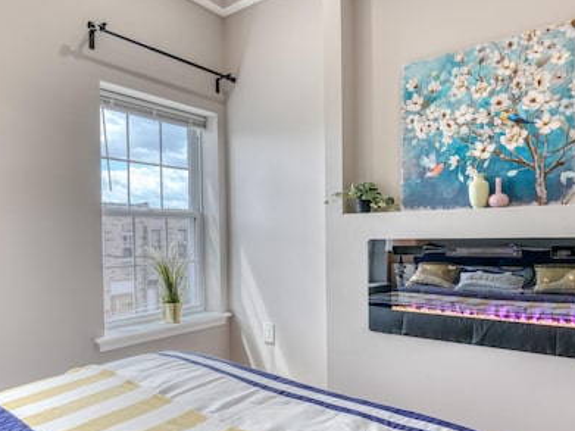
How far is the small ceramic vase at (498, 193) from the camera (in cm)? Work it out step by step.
Edges: (499, 177), (499, 207)
Actual span ≈ 13.8 cm
Span in the image = 207 - 177 = 30 px
Focal length ≈ 450 px
Depth = focal length × actual span / span in the image = 450 × 13.8 / 30 = 207.0 cm
